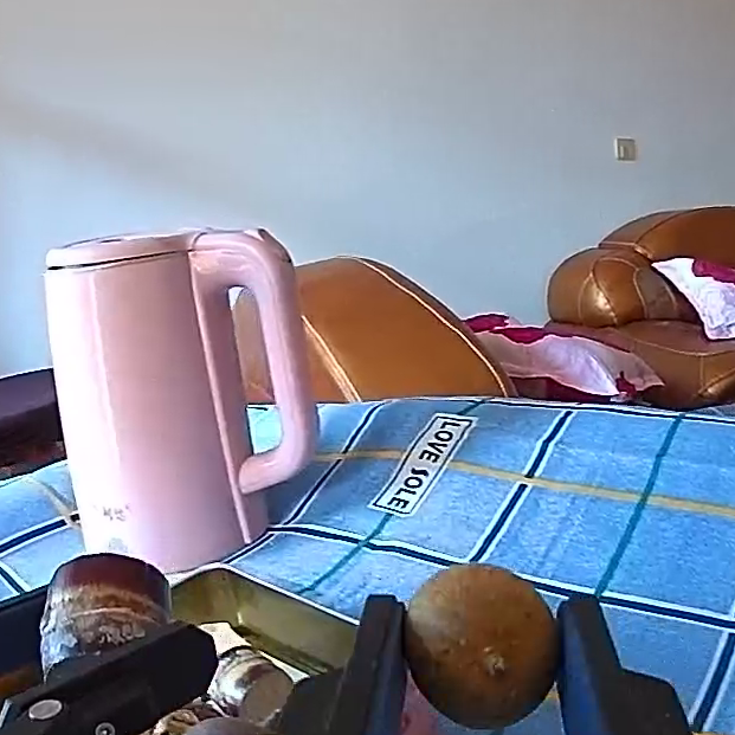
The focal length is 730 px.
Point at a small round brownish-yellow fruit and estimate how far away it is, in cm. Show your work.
Location: (482, 642)
Edge pixels: (467, 565), (496, 727)
Span in the image = sqrt((496 - 467)**2 + (727 - 565)**2) = 165 px
Real span ~ 2.7 cm
Depth = focal length * real span / span in the image = 730 * 2.7 / 165 = 11.9 cm
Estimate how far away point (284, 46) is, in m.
2.120
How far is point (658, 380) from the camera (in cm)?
186.8
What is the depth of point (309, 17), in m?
2.120
